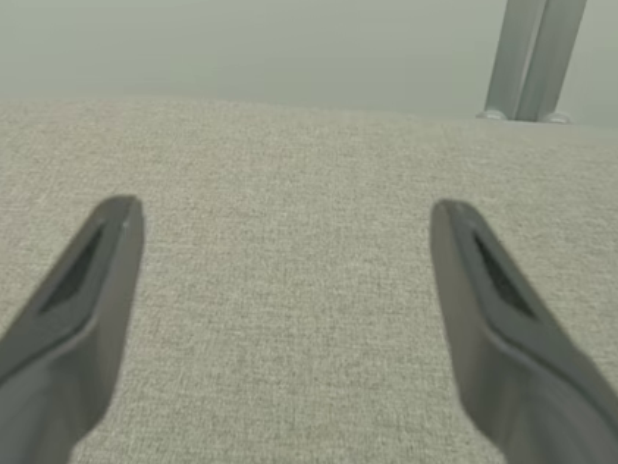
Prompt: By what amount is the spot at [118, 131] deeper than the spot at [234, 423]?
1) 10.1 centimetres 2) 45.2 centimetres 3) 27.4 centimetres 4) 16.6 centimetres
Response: 4) 16.6 centimetres

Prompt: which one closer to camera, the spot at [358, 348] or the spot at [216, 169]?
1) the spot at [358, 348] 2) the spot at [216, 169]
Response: 1) the spot at [358, 348]

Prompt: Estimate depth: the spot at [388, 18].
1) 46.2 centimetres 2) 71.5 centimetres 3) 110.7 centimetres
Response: 2) 71.5 centimetres

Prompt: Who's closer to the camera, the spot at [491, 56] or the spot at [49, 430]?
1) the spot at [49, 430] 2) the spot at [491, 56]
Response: 1) the spot at [49, 430]

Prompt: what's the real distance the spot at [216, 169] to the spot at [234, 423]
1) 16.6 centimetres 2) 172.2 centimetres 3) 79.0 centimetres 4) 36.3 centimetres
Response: 1) 16.6 centimetres

